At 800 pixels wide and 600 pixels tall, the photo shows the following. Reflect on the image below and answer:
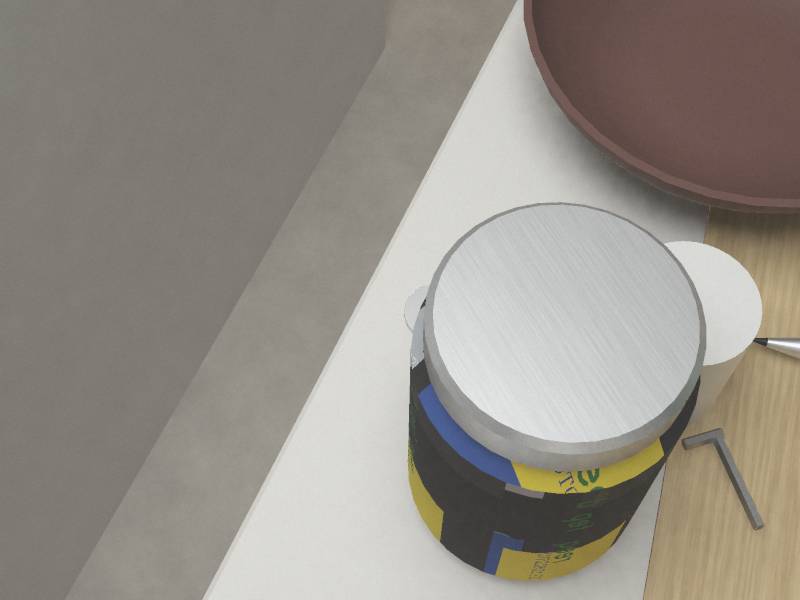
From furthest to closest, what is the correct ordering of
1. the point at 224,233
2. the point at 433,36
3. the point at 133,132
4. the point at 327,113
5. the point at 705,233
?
1. the point at 433,36
2. the point at 327,113
3. the point at 224,233
4. the point at 133,132
5. the point at 705,233

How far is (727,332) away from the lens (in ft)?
1.064

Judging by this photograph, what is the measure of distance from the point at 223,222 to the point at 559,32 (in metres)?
0.878

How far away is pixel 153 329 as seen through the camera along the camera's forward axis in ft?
3.880

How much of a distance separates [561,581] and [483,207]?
13.2 centimetres

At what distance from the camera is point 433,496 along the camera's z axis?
0.315 meters

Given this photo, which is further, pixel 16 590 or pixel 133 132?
pixel 16 590

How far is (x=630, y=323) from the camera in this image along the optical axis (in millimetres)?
264

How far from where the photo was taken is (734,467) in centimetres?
35.3

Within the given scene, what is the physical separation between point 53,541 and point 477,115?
2.847 feet

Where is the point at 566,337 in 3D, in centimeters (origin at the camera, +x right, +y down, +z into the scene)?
(3.8, 0.8, 26.3)

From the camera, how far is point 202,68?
1.060m

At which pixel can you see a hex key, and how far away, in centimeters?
(730,469), 35.3 centimeters

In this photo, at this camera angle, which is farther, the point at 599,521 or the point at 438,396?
the point at 599,521

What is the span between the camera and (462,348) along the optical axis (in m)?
0.261

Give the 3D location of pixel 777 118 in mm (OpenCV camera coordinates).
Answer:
(135, -65, 414)

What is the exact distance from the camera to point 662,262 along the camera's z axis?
0.892 ft

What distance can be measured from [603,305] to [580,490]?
4.3cm
